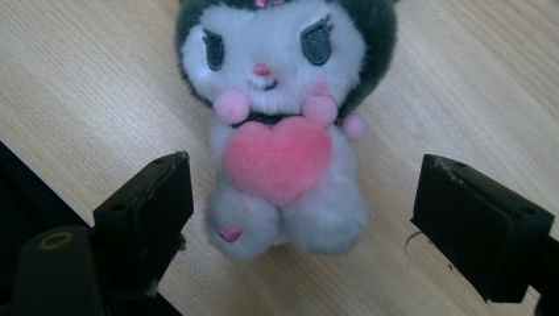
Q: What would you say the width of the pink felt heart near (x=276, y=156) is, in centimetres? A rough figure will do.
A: I'd say 3cm.
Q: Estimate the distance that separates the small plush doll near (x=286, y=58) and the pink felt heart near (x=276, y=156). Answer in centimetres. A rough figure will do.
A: I get 3cm.
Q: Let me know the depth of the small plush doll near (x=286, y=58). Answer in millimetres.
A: I'd estimate 86mm.
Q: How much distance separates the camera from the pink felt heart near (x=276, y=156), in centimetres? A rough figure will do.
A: It's about 8cm away.
